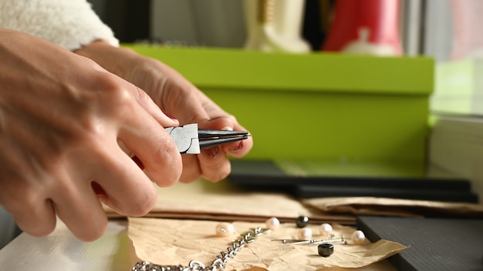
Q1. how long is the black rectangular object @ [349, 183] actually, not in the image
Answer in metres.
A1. approx. 0.212 m

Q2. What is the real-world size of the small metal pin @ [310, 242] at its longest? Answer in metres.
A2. approx. 0.049 m

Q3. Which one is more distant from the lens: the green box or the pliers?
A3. the green box

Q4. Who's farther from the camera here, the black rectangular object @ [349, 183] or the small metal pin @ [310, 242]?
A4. the black rectangular object

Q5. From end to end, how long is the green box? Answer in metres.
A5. approx. 0.329 m

